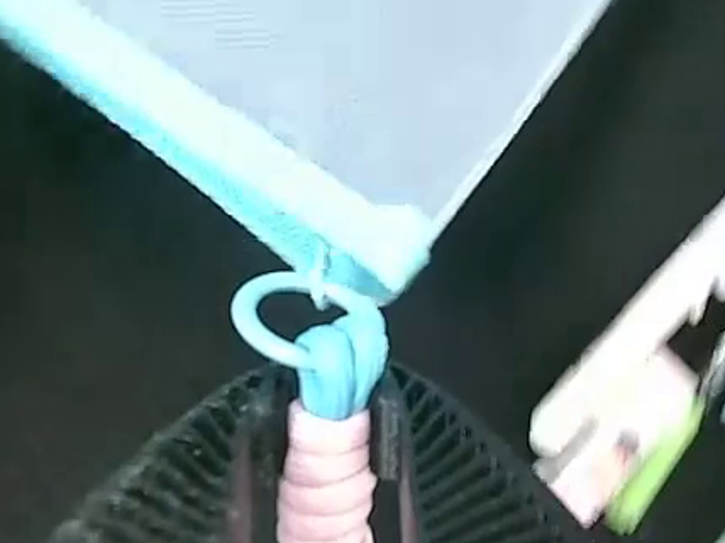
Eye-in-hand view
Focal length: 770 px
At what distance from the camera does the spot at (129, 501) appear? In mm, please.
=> about 93 millimetres
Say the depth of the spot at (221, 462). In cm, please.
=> about 10.3 centimetres
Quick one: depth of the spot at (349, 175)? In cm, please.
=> about 22.1 centimetres
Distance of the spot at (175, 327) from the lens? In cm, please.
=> about 21.7 centimetres
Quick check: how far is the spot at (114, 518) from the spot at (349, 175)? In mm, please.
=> about 145 millimetres
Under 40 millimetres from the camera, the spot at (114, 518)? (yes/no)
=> no
